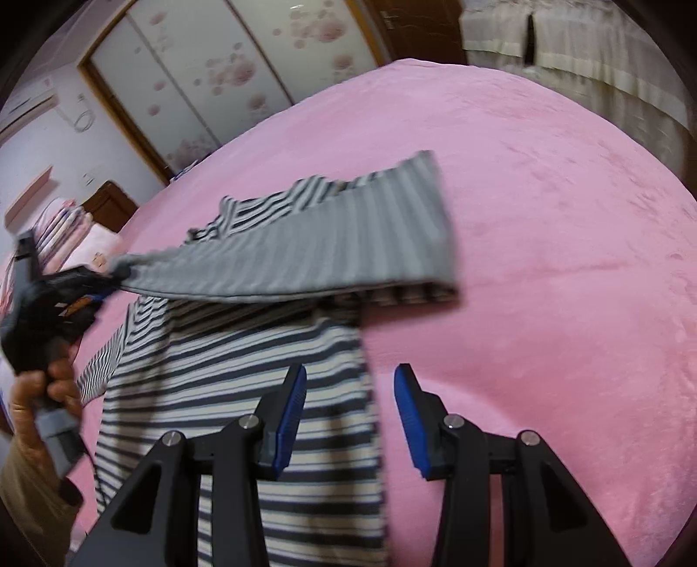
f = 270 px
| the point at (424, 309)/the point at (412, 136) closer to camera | the point at (424, 309) |
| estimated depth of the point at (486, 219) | 174 mm |
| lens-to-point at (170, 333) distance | 259 mm |
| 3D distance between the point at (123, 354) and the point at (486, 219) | 499 mm |
